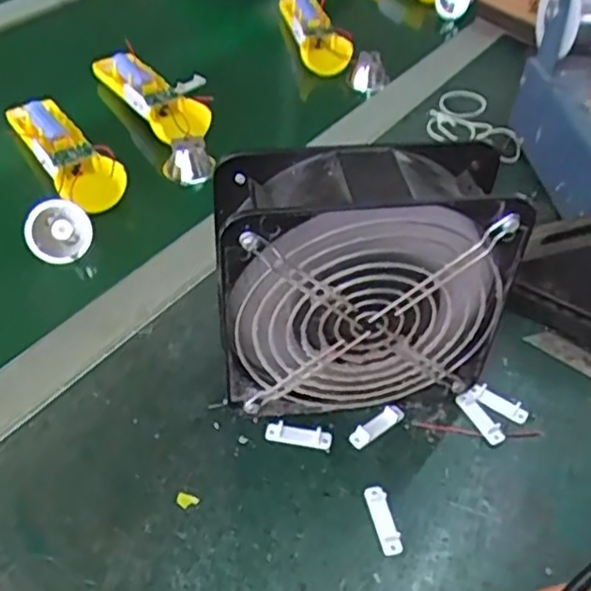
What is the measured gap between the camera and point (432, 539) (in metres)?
0.356

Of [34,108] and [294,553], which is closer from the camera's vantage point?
[294,553]

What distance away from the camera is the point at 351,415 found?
409 mm

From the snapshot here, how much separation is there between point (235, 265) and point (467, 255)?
0.363 ft

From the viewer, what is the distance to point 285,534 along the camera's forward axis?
35.5cm

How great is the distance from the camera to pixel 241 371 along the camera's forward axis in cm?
37.2

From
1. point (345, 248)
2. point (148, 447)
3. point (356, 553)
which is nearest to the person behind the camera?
point (345, 248)

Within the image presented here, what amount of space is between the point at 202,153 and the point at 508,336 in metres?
0.292

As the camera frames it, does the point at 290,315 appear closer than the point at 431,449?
Yes

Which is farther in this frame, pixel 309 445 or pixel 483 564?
pixel 309 445

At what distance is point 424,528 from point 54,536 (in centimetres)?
18.9

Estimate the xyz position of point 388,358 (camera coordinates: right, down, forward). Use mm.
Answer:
(51, 35, 378)

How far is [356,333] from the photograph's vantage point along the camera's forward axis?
35.9 centimetres

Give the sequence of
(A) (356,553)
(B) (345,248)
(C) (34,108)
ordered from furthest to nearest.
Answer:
(C) (34,108) > (A) (356,553) > (B) (345,248)

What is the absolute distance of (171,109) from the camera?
0.617 meters

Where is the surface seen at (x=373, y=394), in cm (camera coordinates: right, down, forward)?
(4.5, 5.7, 39.9)

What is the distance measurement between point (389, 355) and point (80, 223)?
0.849 ft

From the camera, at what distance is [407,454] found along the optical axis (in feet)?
1.283

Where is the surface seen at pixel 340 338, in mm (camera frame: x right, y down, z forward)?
(23, 22, 360)

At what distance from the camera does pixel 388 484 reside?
1.230 feet

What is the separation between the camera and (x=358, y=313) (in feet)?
1.143

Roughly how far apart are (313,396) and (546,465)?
13.7 cm
